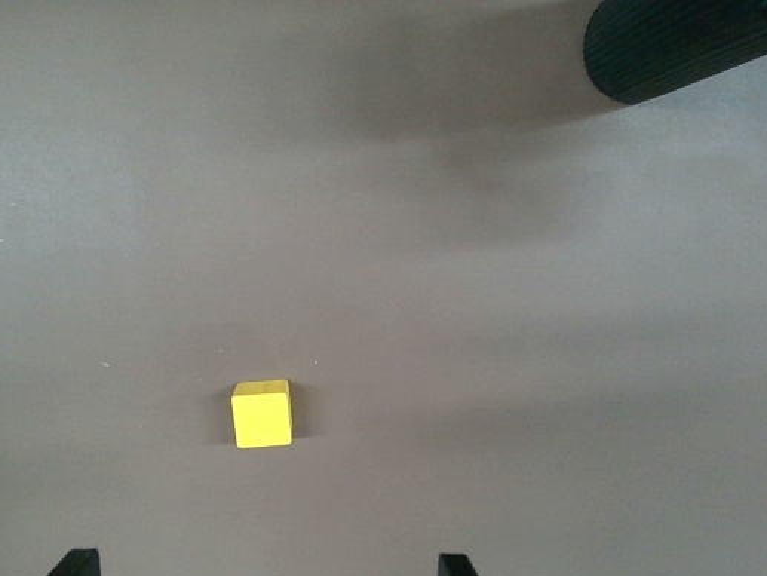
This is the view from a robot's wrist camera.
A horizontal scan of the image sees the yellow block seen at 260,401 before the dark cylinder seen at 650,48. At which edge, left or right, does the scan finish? right
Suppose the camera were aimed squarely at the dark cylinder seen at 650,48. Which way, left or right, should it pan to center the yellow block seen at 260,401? left
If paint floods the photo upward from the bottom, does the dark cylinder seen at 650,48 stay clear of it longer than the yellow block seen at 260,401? yes
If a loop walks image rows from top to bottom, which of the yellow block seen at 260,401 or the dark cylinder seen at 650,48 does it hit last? the yellow block
